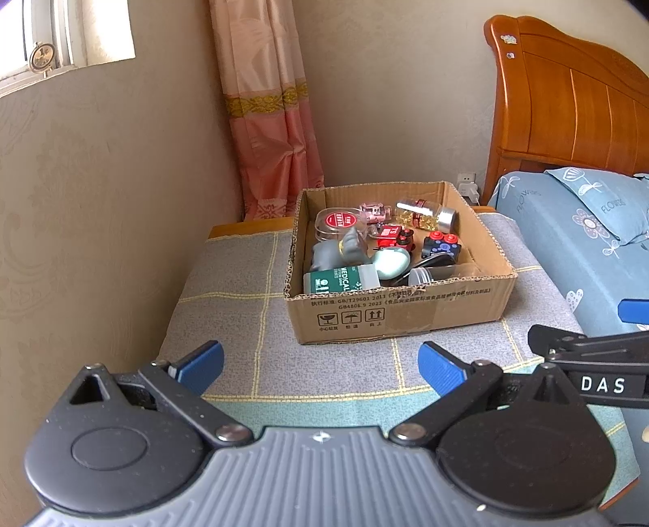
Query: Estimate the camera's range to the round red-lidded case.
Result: around 42.3 centimetres
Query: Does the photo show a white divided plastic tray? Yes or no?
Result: no
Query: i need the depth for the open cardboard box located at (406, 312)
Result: around 30.4 centimetres
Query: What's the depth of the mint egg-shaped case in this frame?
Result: around 35.6 centimetres
